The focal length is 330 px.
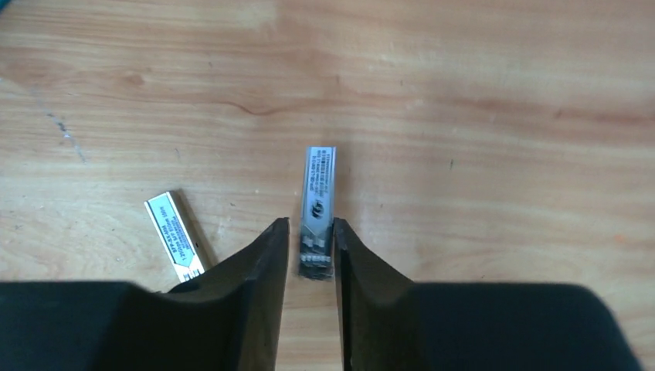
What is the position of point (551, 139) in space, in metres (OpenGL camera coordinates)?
(0.113, 0.022, -0.163)

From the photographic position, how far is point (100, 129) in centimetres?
15.9

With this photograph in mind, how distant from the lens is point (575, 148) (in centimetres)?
16.4

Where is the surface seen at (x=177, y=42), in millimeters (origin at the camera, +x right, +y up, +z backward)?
(-70, 67, -156)

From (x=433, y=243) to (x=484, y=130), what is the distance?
6.1 cm

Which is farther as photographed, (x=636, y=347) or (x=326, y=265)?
(x=636, y=347)

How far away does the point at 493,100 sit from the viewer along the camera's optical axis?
161mm

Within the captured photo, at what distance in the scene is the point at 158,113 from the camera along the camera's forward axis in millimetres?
159

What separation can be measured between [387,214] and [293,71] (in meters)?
0.083

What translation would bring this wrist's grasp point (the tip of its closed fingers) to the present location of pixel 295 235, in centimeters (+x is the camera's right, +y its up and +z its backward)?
(-0.8, -0.6, -1.5)

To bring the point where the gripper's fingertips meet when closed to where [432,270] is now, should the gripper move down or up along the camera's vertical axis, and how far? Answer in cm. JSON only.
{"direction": "down", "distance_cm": 2.5}

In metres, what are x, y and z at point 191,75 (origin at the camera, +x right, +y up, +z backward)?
(-0.063, 0.052, -0.158)

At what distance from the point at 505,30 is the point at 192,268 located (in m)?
0.188

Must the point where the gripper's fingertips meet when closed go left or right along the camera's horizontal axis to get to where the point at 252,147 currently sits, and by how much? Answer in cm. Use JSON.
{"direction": "left", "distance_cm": 2.9}

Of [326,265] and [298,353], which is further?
[298,353]

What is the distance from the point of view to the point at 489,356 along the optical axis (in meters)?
0.030

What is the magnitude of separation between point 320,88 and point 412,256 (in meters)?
0.095

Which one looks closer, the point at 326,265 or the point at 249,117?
the point at 326,265

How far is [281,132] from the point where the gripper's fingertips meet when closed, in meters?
0.048

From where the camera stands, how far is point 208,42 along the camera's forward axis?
15.7 centimetres

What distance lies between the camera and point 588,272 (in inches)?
6.66

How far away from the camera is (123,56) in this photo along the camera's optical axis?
15.6 centimetres

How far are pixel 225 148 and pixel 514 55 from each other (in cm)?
14.8

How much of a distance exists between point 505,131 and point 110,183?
0.640ft

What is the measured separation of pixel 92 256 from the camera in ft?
0.535
